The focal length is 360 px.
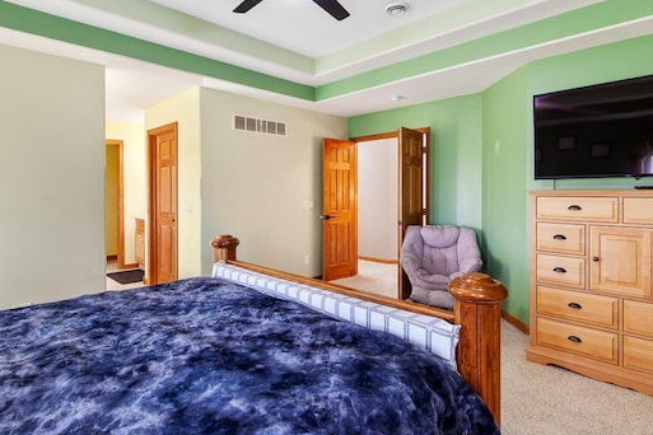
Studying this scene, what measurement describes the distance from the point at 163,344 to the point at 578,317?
2.75 meters

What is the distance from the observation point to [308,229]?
5.07 metres

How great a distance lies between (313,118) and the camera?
507 cm

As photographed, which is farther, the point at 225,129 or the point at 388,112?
the point at 388,112

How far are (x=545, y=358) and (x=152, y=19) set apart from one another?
13.4 feet

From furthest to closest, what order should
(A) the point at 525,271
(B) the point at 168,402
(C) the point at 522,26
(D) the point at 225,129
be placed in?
1. (D) the point at 225,129
2. (A) the point at 525,271
3. (C) the point at 522,26
4. (B) the point at 168,402

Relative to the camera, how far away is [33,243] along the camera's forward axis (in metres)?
2.91

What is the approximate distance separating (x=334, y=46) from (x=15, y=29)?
8.82 feet

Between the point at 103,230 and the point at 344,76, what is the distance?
3024 mm

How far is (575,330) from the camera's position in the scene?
105 inches

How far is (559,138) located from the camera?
277cm

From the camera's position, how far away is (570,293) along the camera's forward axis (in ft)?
8.81

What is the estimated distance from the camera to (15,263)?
284 cm

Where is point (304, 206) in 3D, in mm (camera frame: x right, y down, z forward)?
(-305, -162, 5012)

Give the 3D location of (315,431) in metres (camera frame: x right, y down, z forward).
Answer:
(-0.03, 0.54, 0.94)

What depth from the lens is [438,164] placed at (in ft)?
15.3

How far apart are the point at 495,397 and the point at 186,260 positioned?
3.63 m

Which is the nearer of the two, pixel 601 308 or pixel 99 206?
pixel 601 308

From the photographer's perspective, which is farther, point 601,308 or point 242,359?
point 601,308

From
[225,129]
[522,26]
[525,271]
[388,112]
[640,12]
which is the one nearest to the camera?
[640,12]

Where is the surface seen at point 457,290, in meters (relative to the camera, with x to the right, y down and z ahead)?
(0.48, 0.27, 1.36)

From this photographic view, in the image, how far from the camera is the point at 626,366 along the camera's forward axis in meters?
2.47

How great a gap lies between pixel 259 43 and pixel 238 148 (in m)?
1.20
